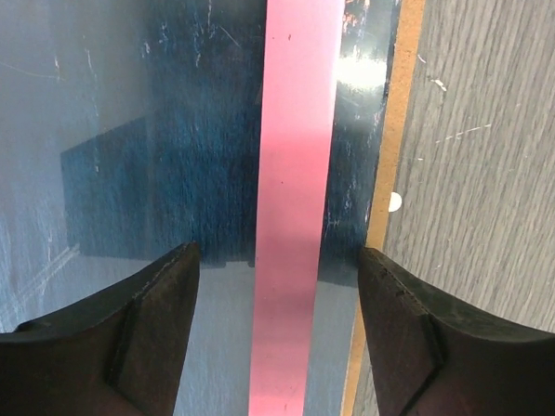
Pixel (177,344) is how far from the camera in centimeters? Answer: 12.1 centimeters.
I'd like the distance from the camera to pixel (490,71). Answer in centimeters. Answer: 13.3 centimeters.
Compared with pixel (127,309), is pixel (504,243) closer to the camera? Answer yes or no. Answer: No.
